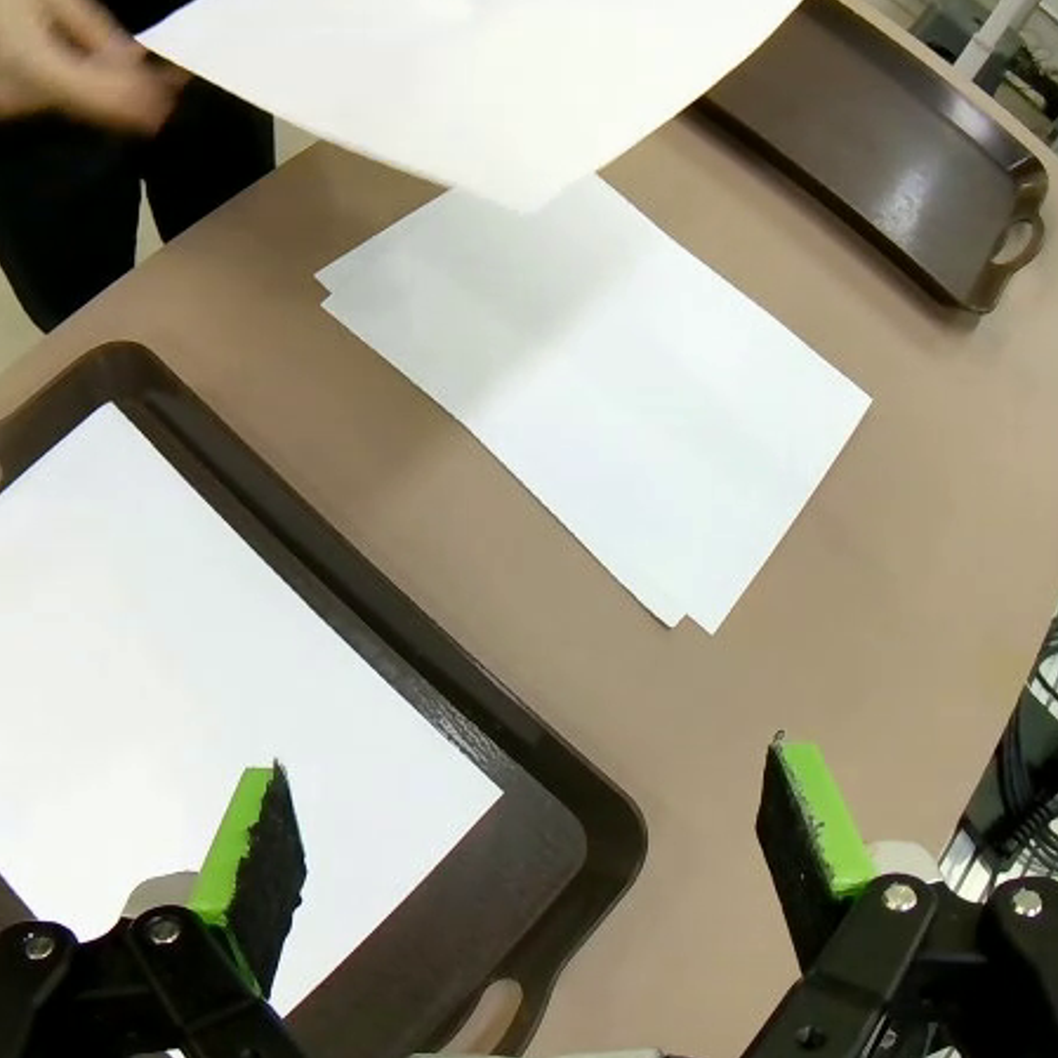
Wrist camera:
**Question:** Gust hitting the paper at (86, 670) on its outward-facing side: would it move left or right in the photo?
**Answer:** right

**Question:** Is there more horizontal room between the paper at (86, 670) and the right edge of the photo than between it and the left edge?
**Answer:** yes

